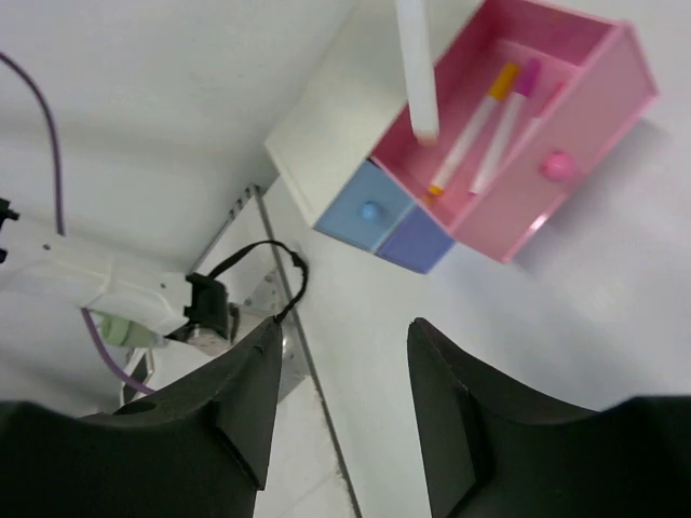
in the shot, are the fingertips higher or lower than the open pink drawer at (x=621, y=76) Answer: lower
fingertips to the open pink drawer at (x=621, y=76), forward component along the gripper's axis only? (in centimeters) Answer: 16.0 cm
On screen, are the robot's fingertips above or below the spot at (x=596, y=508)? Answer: above
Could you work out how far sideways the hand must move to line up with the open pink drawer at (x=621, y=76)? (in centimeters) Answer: 16.0 cm to the right
